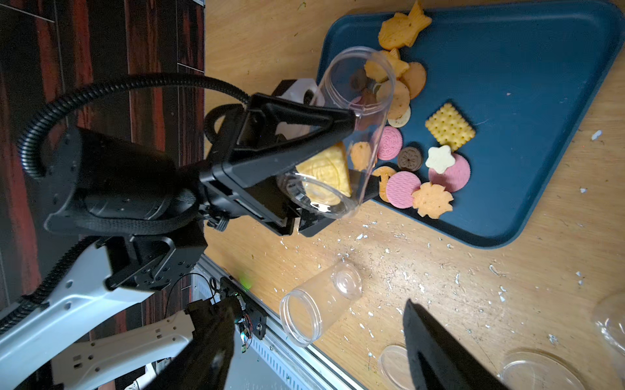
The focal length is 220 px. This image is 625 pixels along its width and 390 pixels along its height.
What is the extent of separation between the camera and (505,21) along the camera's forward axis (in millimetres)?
216

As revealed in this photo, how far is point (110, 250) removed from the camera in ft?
0.654

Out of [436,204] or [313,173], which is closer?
[313,173]

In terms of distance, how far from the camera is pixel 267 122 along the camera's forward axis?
141 mm

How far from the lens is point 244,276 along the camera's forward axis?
56.4 centimetres

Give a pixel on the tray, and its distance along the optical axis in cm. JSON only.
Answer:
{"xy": [506, 101], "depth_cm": 22.0}

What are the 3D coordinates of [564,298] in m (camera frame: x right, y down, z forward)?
(0.236, 0.094, 0.208)

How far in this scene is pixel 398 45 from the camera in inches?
10.59

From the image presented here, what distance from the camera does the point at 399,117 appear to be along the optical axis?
0.918 feet

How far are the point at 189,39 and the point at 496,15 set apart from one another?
0.741 m

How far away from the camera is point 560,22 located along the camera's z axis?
19.4cm

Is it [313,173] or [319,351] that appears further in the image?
[319,351]

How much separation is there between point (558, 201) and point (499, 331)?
5.62 inches

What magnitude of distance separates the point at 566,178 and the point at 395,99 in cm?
18.1

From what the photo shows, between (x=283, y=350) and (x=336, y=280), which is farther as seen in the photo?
(x=283, y=350)

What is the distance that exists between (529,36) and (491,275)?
0.226 meters

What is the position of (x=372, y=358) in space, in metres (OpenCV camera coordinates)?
(0.089, 0.245, 0.346)

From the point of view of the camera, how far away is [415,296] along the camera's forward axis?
29.6cm
